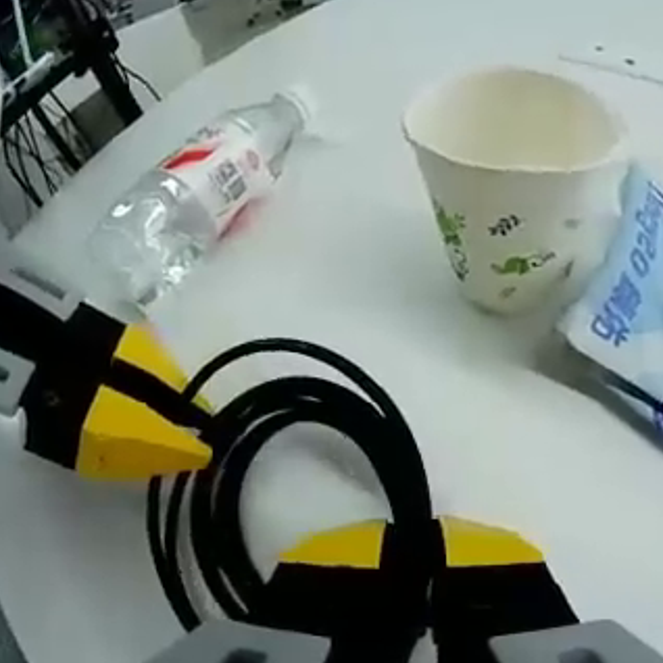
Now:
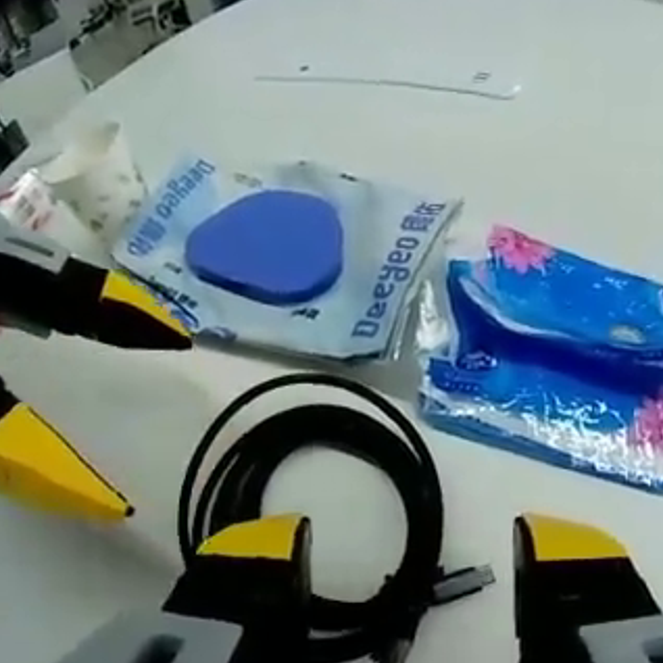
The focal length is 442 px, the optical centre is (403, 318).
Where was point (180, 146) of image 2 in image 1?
hidden
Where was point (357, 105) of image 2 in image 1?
out of view
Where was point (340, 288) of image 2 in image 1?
out of view
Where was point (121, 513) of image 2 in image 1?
moved
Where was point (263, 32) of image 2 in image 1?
out of view
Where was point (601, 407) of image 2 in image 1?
out of view
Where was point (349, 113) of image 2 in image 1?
out of view
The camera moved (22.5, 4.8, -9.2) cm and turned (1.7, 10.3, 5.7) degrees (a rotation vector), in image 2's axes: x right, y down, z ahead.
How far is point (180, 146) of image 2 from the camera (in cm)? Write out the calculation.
Same point in image 1: hidden, so can't triangulate
Depth by eye ≈ 36.2 cm
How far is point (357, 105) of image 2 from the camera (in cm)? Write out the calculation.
Same point in image 1: out of view, so can't triangulate
Depth by eye ≈ 35.7 cm
